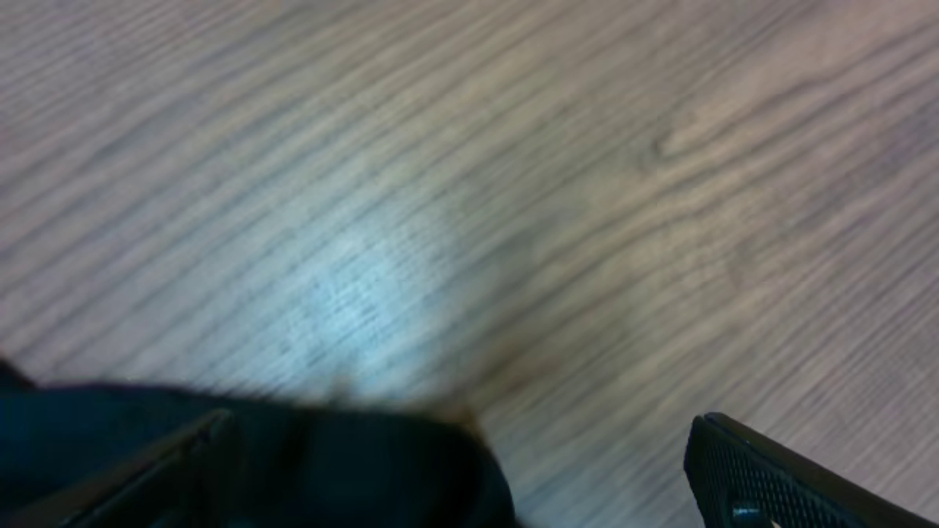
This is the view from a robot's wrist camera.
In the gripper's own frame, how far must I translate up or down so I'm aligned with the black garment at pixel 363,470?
down: 5.2 cm

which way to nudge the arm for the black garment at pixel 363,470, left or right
left

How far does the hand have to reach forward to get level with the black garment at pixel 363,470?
3.8 cm

